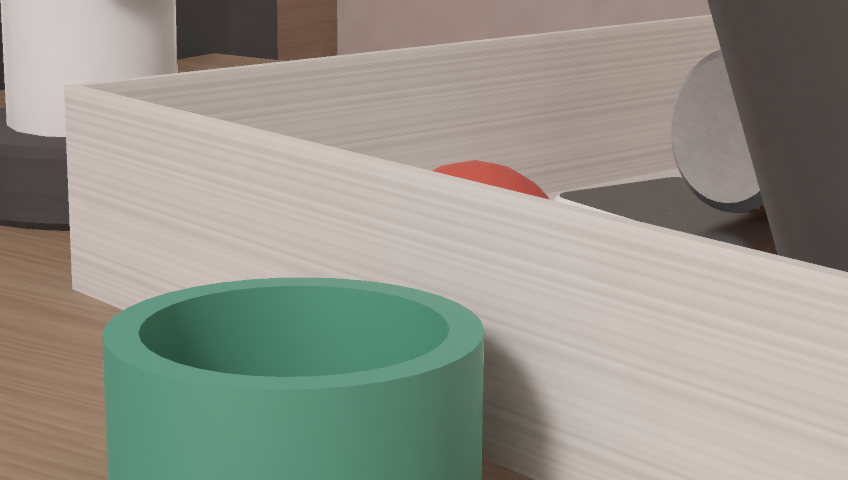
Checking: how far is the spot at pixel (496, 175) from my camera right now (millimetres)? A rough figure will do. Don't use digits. five hundred thirty-nine millimetres
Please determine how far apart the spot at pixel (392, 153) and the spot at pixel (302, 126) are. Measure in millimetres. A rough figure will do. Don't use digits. forty-nine millimetres
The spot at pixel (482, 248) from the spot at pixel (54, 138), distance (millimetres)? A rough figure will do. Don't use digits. three hundred twenty-three millimetres
